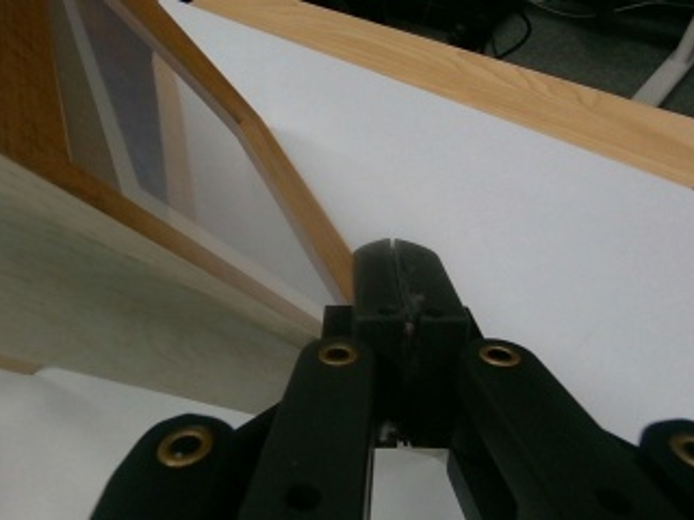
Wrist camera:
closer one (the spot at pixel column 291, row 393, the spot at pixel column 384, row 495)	the spot at pixel column 291, row 393
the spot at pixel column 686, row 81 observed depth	139 cm
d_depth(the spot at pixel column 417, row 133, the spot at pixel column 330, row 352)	25 cm
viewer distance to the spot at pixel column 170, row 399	22 cm
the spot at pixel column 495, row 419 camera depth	6 cm
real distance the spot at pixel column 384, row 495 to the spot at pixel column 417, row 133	23 cm
